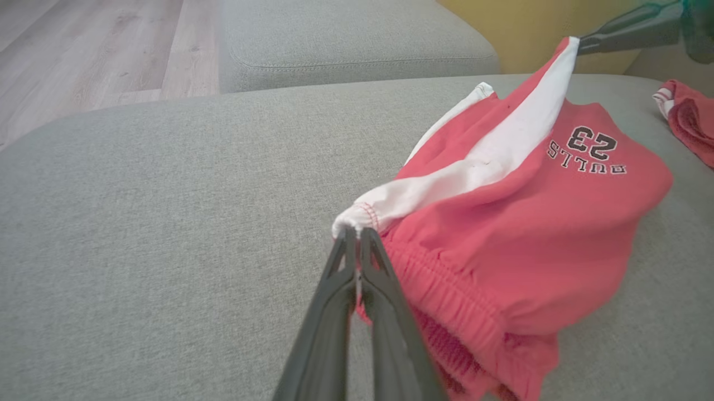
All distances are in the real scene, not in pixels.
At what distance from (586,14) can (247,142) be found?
0.649 meters

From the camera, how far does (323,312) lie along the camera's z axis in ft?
0.221

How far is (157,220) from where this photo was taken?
185mm

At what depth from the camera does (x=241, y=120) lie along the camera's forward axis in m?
0.269

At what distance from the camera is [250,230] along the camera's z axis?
184mm

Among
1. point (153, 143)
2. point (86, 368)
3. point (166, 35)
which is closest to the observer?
point (86, 368)

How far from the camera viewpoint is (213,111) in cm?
28.1

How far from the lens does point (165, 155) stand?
0.229 m

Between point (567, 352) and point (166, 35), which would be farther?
point (166, 35)

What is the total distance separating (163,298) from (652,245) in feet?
1.145

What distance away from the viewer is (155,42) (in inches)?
47.04

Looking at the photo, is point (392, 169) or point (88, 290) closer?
point (88, 290)

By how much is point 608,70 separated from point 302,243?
2.673 feet

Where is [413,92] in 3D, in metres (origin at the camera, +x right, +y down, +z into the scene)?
(0.068, -0.148, 0.331)

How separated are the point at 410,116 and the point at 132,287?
0.890 feet

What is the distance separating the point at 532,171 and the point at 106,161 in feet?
1.084

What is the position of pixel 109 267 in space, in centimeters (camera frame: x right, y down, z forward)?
(-15.4, 3.4, 16.3)

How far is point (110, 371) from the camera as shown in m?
0.130

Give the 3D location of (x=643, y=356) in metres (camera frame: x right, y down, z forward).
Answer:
(0.177, 0.089, 0.157)

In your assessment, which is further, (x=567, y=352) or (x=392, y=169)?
(x=392, y=169)

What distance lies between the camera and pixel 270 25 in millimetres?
479

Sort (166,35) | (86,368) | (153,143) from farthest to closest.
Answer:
(166,35), (153,143), (86,368)

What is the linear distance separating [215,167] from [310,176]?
0.079 m
